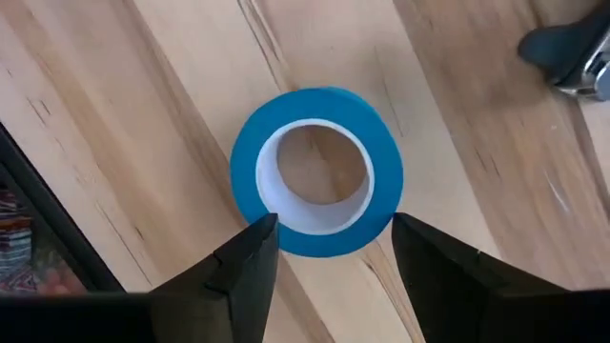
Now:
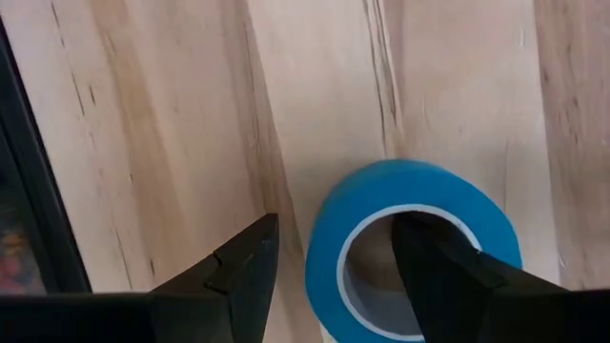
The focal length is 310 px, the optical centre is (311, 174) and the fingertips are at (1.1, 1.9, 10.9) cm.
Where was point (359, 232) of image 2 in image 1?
[264, 154]
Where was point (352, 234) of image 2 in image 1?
[260, 158]
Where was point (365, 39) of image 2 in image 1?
out of view
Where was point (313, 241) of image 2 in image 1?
[232, 166]
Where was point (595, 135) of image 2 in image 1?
[446, 14]
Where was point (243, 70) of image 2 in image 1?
[148, 53]
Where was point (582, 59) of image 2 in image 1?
out of view
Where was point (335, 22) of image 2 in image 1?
out of view
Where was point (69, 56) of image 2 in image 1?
[17, 82]
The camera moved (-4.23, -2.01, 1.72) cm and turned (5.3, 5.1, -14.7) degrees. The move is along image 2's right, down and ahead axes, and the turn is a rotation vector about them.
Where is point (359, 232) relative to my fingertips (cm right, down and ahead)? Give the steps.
In image 1: (264, 154)
Lens distortion: small
Corrected for the turn = (264, 154) rotated by (-5.3, -5.1, 14.7) degrees = (239, 167)
Disparity in x = 239 - 359 = -120 px
Pixels from centre = 239 - 311 = -72 px
Depth = (focal length · move right - pixels from centre · move ahead) / disparity = (310 · (-4.23) - (-72) · 1.72) / (-120) = (-1311.3 - (-123.84)) / (-120) = -1187.46 / (-120) = 9.9 cm
Right of the camera = (x - centre x) · depth / focal length = (359 - 311) · 9.9 / 310 = 1.5 cm
Down from the camera = (y - centre y) · depth / focal length = (232 - 174) · 9.9 / 310 = 1.9 cm
From the fingertips = (right, down, depth) - fingertips = (1.5, 1.9, 9.9) - (1.1, 1.9, 10.9) = (0.4, 0.0, -1.0) cm
Is that point where the fingertips would close? yes
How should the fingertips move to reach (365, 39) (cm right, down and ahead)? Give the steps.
In image 1: out of view, so can't triangulate
Depth ≈ 10.3 cm
Right of the camera = (x - centre x) · depth / focal length = (365 - 311) · 10.3 / 310 = 1.8 cm
Down from the camera = (y - centre y) · depth / focal length = (39 - 174) · 10.3 / 310 = -4.5 cm
From the fingertips = (right, down, depth) - fingertips = (1.8, -4.5, 10.3) - (1.1, 1.9, 10.9) = (0.7, -6.4, -0.6) cm
Is that point where the fingertips would close? no
